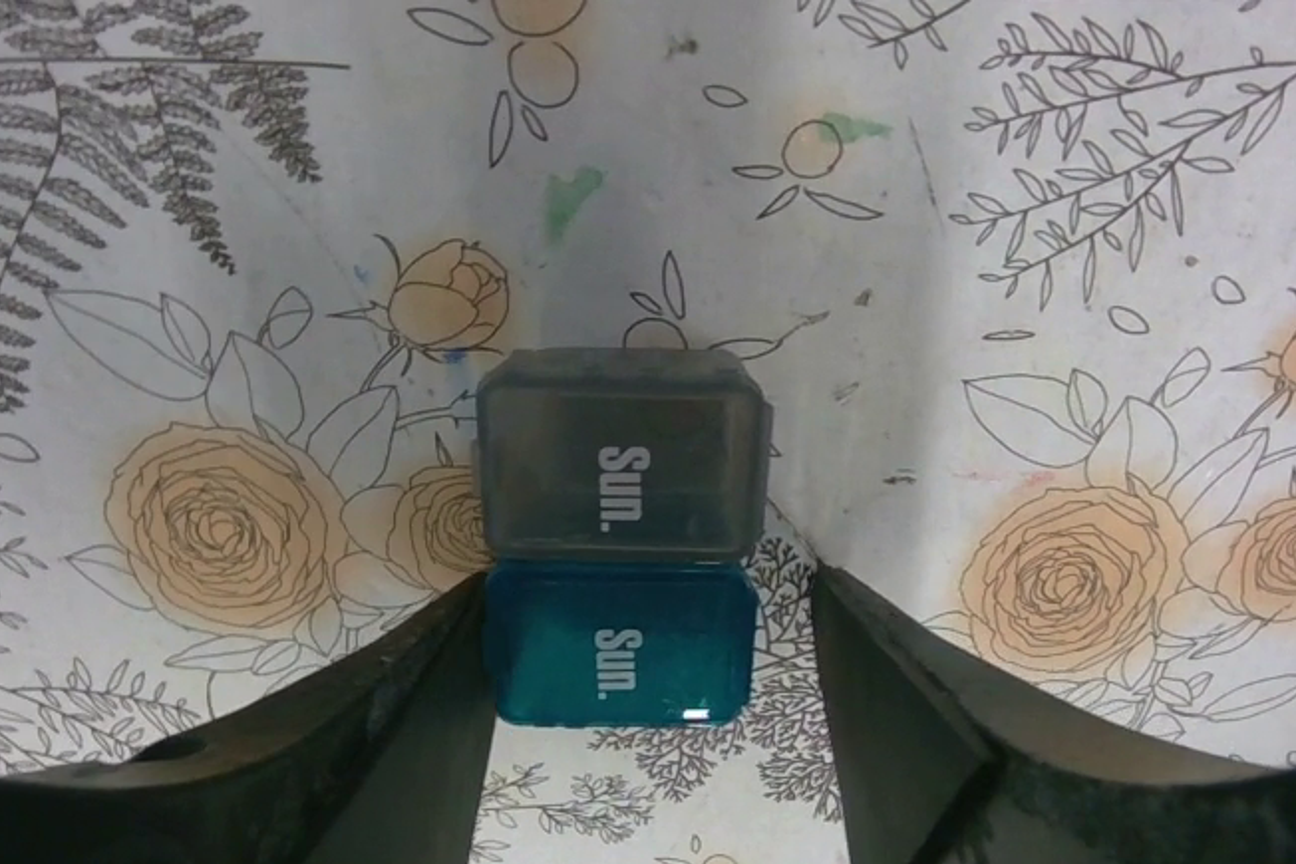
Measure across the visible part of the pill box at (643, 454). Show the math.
Physical size: about 4.0 cm
Opposite edges: (477, 452), (767, 457)
Size in the image = sqrt((767 - 477)^2 + (457 - 452)^2) = 290 px
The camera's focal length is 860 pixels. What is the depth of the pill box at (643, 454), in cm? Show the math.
Distance = focal length * physical size / size in the image = 860 * 4.0 / 290 = 11.9 cm
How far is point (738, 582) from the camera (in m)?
0.124
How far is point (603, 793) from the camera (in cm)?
17.0
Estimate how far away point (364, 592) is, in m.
0.150
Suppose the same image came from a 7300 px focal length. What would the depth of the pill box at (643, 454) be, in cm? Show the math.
Distance = focal length * physical size / size in the image = 7300 * 4.0 / 290 = 100.7 cm
